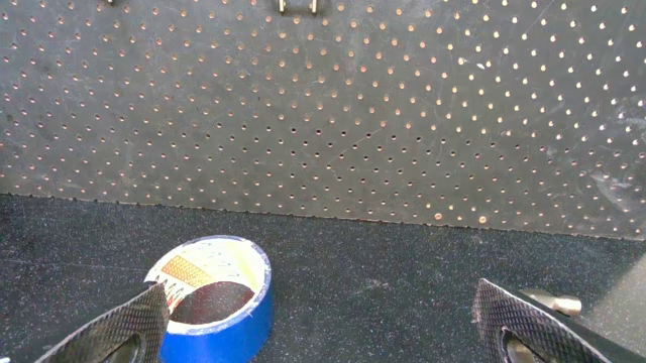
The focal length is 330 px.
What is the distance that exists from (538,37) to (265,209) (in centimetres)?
31.9

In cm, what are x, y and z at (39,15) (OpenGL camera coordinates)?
(-26.0, 15.6, -30.4)

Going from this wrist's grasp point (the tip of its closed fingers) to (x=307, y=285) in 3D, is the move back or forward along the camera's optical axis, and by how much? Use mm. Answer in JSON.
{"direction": "forward", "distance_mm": 197}

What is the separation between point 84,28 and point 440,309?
412mm

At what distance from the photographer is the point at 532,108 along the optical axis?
32.3 cm

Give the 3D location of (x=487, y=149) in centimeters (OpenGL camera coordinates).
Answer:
(17.3, 3.7, -34.3)

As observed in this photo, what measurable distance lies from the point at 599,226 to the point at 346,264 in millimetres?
302

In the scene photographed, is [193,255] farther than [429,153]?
No

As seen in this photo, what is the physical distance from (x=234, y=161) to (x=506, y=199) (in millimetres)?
304

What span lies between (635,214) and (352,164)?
0.32 meters

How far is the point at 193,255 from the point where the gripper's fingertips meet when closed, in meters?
0.20

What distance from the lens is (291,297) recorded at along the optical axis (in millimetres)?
284

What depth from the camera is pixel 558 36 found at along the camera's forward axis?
0.29 meters

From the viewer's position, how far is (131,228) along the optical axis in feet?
1.15

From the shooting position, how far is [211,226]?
361mm

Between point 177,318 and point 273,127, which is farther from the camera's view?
point 273,127

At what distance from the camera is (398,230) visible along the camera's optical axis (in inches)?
14.70

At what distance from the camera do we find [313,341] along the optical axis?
24.9 centimetres

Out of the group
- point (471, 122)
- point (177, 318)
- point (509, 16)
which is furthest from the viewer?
point (471, 122)

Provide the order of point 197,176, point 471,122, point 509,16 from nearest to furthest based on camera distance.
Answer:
point 509,16 < point 471,122 < point 197,176

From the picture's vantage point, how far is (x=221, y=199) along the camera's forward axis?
1.251 feet

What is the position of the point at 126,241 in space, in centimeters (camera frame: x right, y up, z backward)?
(-19.6, -5.7, -33.2)

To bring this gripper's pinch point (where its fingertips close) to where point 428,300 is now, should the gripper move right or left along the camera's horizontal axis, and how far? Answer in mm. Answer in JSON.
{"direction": "right", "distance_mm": 94}

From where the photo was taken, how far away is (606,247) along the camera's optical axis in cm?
36.9

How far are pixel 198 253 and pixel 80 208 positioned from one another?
210 mm

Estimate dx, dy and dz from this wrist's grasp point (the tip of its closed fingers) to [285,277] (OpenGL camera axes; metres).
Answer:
(-0.033, -0.055, -0.203)

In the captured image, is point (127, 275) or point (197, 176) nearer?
point (127, 275)
